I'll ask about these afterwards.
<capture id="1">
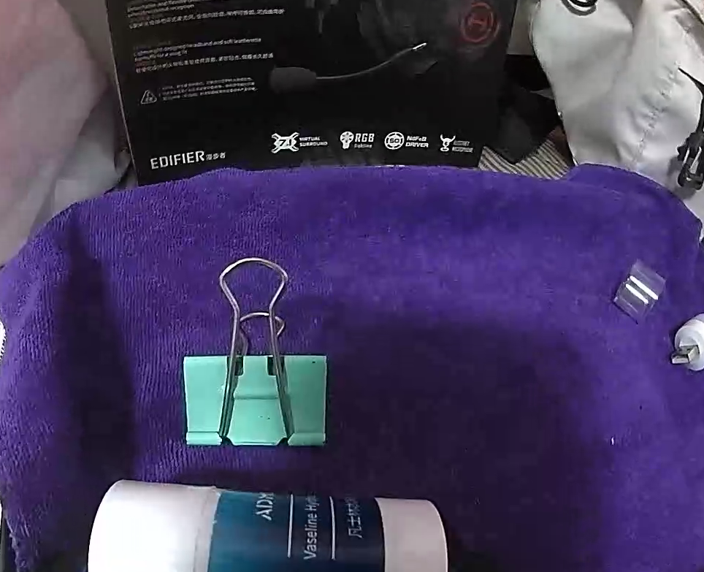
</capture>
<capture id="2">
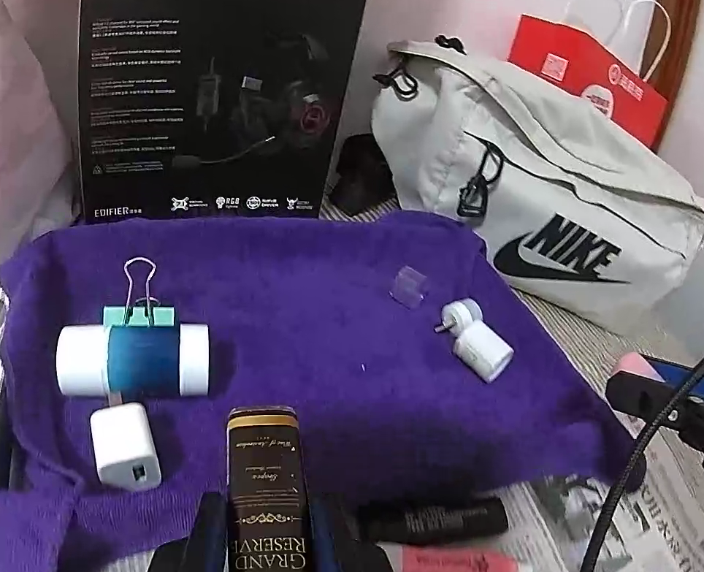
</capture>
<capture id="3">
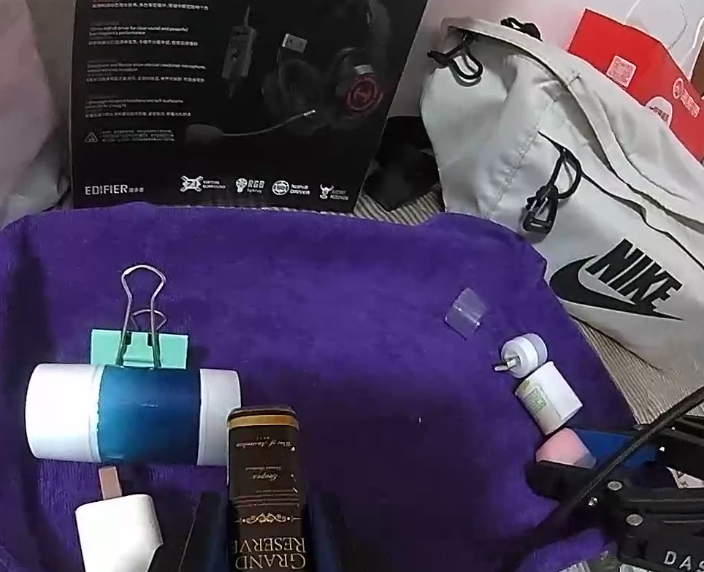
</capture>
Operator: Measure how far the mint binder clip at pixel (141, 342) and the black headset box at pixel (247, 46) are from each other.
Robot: 187 mm
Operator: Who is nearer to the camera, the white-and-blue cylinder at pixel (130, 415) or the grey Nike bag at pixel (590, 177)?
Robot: the white-and-blue cylinder
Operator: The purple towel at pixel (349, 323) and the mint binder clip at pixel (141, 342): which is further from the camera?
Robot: the purple towel
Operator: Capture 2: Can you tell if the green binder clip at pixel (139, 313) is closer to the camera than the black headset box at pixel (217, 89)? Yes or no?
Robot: yes
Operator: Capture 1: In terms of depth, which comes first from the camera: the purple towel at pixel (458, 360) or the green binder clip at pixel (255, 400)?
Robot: the green binder clip
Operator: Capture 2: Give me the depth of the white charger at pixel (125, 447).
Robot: 154 mm
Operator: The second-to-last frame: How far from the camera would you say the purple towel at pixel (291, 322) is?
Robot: 282 mm
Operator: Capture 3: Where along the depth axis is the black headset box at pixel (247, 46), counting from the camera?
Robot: 240 mm
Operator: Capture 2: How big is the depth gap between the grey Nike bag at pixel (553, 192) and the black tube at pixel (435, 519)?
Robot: 180 mm
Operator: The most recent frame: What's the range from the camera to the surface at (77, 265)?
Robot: 195 mm
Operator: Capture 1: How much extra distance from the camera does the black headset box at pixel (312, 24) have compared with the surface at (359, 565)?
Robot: 120 mm
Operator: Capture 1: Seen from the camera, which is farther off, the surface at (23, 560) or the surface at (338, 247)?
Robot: the surface at (338, 247)
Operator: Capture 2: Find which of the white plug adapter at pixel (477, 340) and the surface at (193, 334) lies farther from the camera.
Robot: the white plug adapter at pixel (477, 340)
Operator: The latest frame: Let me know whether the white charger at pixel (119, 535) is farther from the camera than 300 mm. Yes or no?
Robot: no
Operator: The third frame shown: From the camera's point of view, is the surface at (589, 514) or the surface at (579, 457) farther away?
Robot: the surface at (579, 457)
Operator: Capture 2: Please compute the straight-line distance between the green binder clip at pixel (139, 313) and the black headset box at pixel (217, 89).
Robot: 188 mm
